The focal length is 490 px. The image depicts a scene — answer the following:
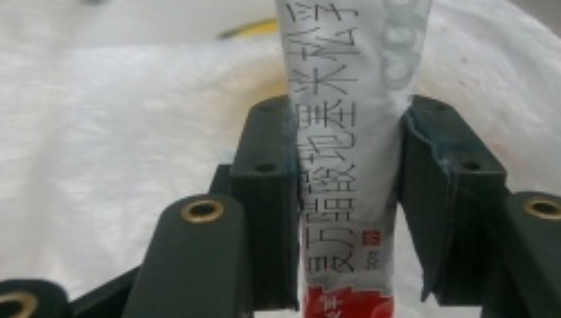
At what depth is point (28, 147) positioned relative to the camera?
25.7 centimetres

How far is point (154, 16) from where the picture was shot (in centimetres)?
34.4

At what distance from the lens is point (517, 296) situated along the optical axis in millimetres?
69

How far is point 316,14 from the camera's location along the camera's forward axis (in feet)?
0.269

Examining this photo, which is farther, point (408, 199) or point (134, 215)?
point (134, 215)

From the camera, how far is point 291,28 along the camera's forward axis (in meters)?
0.083

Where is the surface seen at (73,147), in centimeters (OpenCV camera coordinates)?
(-10.4, -0.6, 25.8)

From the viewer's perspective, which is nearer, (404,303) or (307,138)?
(307,138)

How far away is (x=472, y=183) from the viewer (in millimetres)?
75

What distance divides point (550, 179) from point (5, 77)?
31.4 cm

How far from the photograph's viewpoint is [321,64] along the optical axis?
8.6cm

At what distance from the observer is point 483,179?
7.5 centimetres

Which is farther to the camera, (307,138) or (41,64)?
(41,64)

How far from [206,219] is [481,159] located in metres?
0.046

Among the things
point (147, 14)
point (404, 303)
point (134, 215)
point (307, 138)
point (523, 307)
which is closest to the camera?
point (523, 307)

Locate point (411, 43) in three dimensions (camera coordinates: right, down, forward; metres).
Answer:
(0.023, -0.020, 0.085)

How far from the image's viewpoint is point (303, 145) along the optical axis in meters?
0.095

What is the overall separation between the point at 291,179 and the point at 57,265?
0.167 m

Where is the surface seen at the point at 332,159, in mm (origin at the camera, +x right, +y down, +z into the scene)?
(10, 0, 97)

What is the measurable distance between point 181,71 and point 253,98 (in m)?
0.049

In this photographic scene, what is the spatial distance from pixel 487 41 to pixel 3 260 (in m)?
0.332

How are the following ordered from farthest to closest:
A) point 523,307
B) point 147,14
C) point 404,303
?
1. point 147,14
2. point 404,303
3. point 523,307
